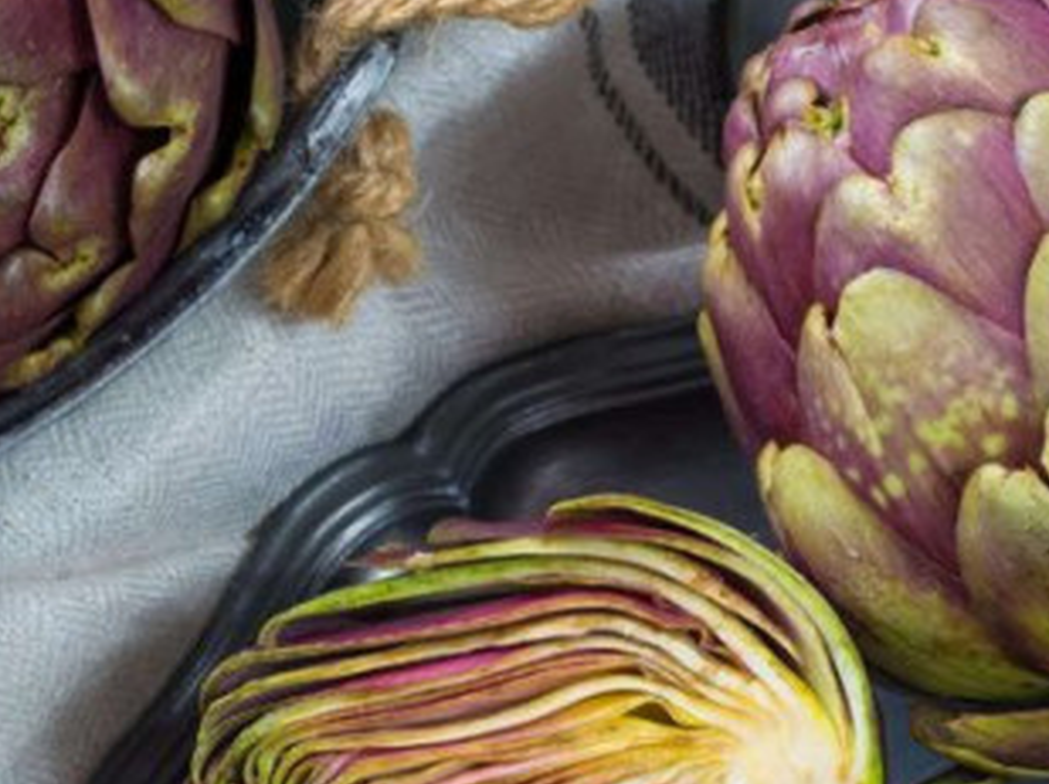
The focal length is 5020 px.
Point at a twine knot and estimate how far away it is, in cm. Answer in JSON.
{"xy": [351, 229], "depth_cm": 60.0}
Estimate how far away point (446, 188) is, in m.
0.63
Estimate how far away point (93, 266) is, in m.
0.55
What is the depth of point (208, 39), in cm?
55.1
